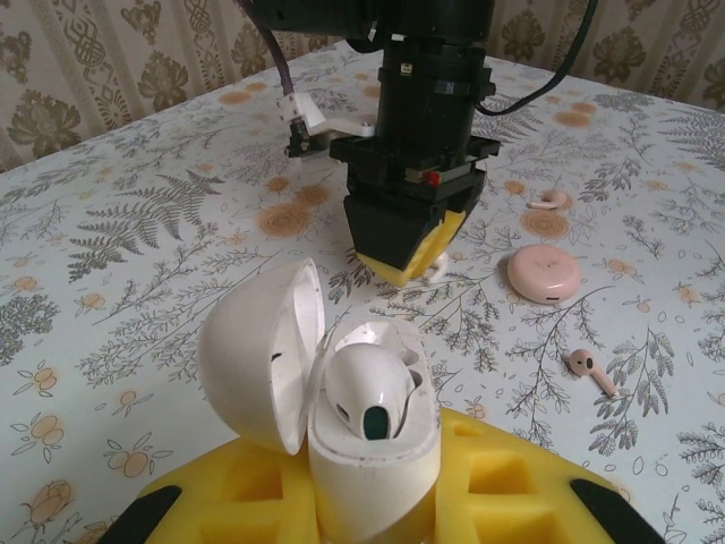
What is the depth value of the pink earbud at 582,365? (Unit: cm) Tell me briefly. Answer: Somewhere near 26.0 cm.
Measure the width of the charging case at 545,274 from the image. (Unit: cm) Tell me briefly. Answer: I'd estimate 4.8 cm.
